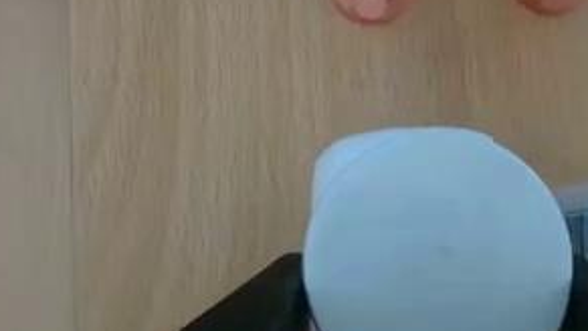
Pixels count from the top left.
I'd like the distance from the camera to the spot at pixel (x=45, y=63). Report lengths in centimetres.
~22.7 centimeters
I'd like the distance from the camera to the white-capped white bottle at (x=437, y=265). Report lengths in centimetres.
~8.7 centimeters
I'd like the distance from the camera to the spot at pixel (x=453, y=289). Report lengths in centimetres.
~8.6 centimeters
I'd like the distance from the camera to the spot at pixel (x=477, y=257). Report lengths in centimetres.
~8.7 centimeters
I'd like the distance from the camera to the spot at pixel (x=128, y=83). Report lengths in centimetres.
~18.1 centimeters
